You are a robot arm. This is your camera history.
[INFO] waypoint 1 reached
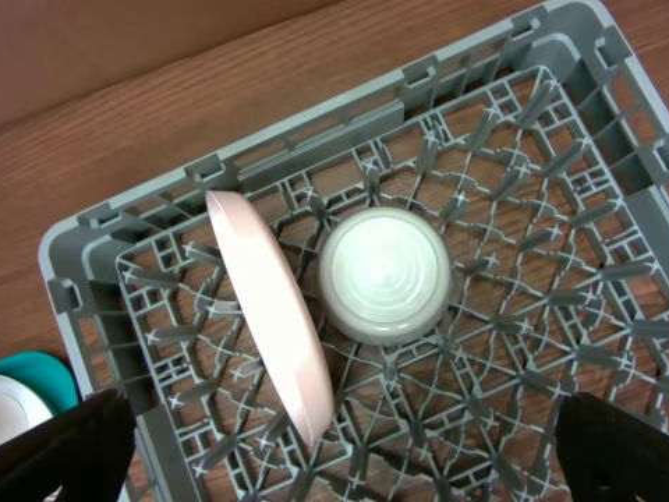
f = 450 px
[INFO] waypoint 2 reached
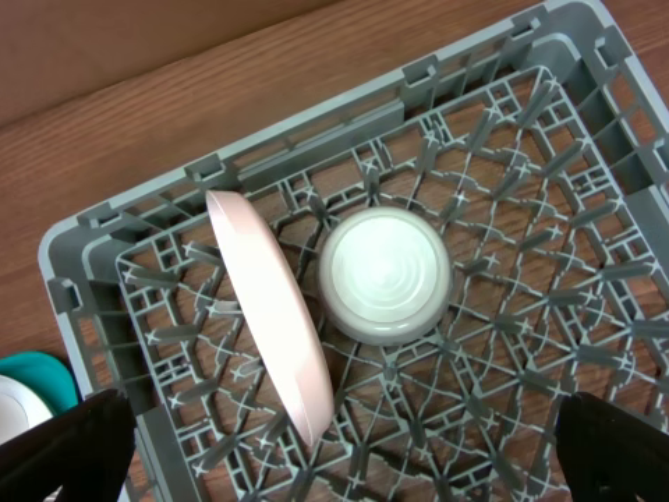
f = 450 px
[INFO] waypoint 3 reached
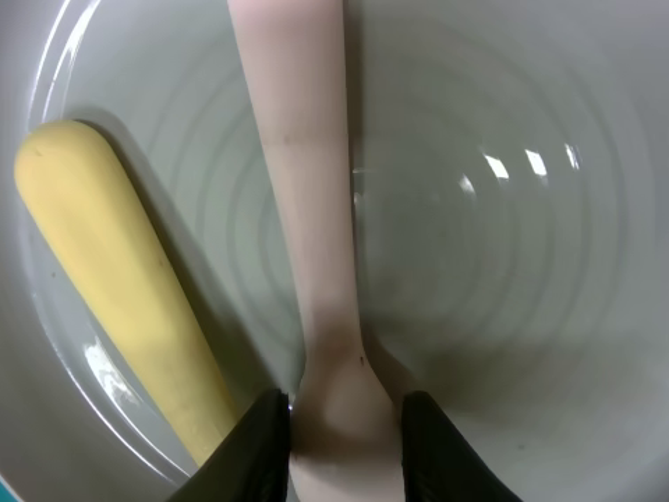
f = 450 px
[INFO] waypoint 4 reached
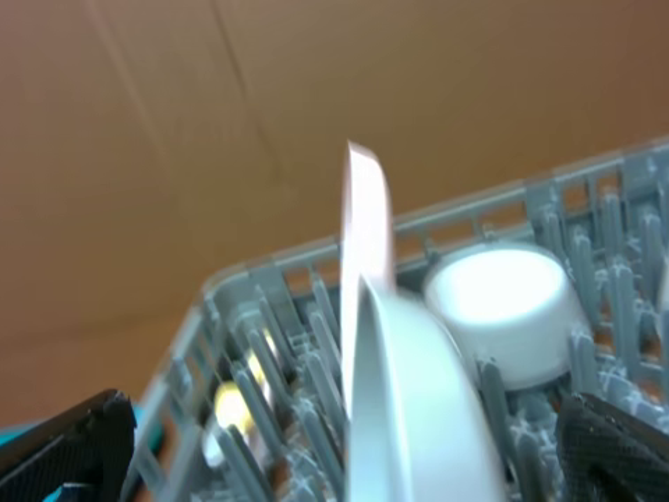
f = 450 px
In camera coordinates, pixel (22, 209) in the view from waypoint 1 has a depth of 0.484 metres.
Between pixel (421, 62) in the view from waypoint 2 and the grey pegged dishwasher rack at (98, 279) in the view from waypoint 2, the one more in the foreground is pixel (421, 62) in the view from waypoint 2.
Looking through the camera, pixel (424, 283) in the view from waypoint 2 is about 0.331 metres away.
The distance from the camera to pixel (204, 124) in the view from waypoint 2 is 0.474 metres.
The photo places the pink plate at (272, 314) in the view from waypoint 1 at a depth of 0.238 metres.
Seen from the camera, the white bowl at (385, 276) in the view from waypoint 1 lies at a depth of 0.334 metres.
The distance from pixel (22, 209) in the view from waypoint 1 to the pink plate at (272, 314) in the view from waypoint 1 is 0.394 metres.
